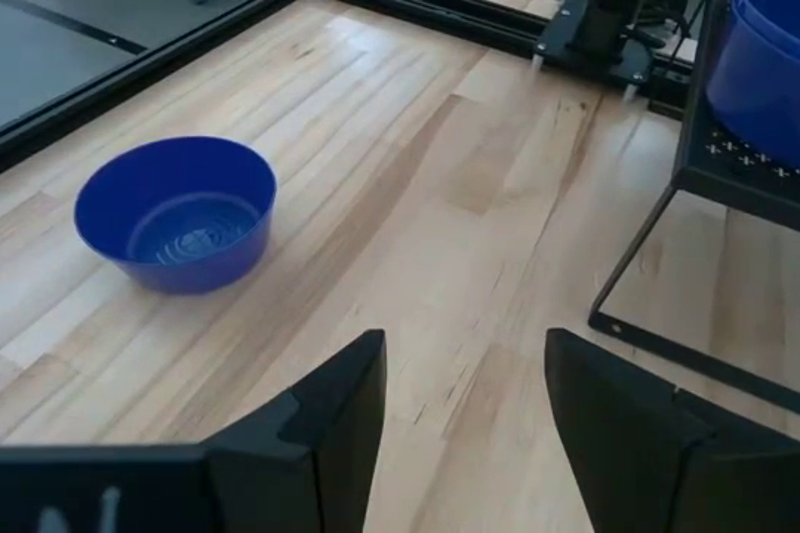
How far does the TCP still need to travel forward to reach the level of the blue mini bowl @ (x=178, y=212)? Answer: About 25 cm.
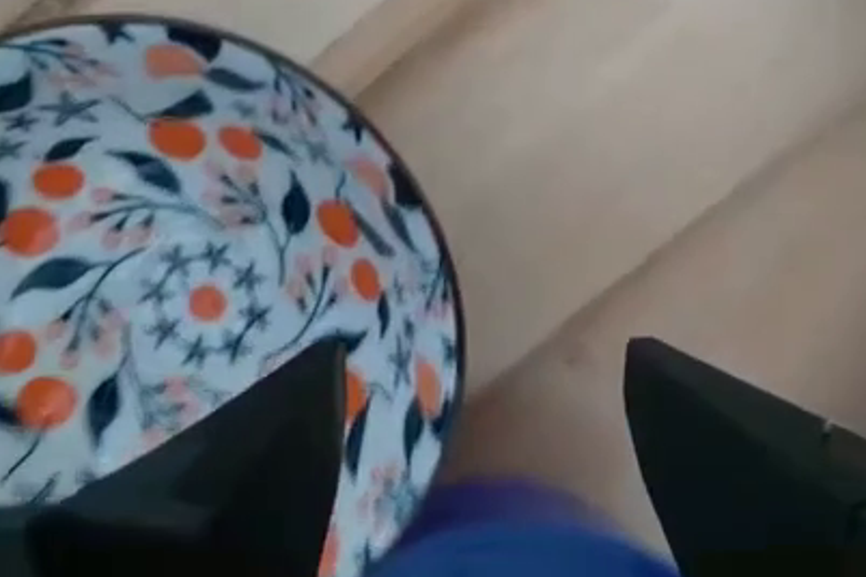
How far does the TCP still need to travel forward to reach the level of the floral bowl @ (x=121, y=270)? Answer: About 6 cm.
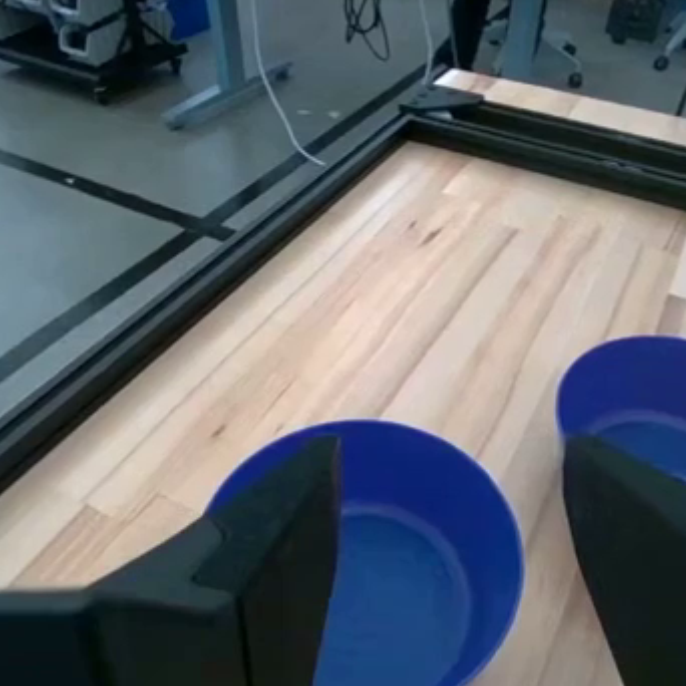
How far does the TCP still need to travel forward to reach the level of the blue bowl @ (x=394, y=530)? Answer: About 15 cm.
